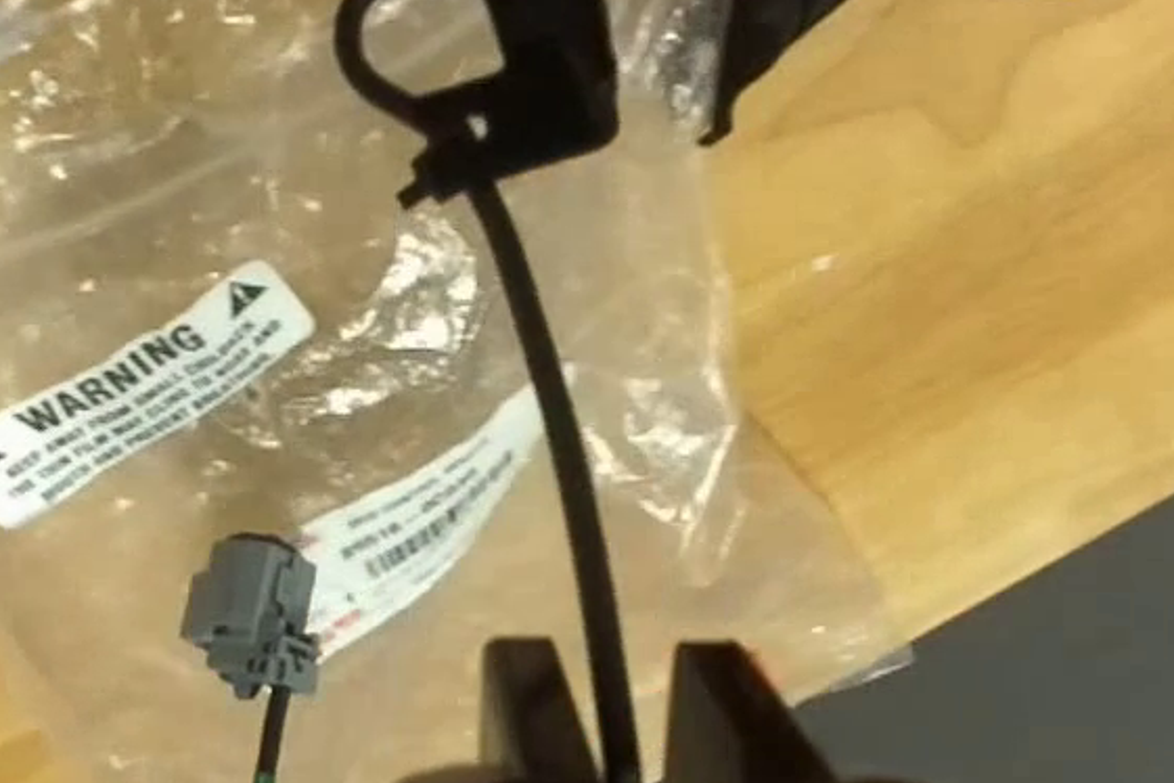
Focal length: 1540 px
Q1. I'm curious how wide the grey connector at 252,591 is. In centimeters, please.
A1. 3.3cm

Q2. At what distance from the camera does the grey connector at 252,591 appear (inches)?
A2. 15.4in

